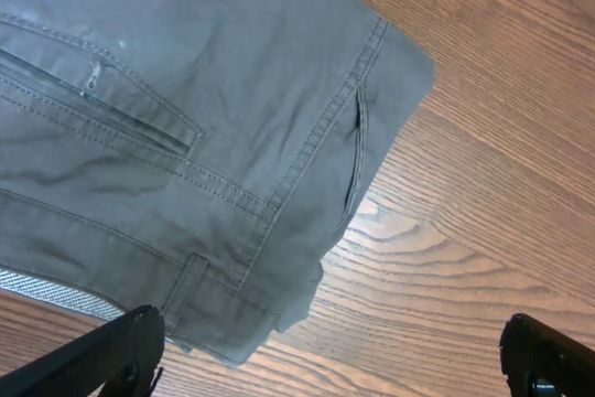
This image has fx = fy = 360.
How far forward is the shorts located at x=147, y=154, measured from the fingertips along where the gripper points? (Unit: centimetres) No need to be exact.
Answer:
about 13 centimetres
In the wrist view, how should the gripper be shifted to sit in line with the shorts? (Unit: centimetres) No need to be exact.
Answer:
11 centimetres to the left, then 0 centimetres up
